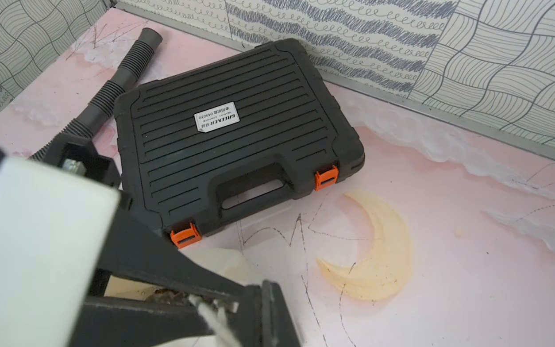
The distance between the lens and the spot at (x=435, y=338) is 436 mm.
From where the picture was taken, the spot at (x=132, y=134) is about 471 mm away.
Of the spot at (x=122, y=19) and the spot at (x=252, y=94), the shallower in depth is the spot at (x=252, y=94).
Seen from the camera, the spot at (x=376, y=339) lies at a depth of 435 mm.
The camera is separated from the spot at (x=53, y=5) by 640 mm.
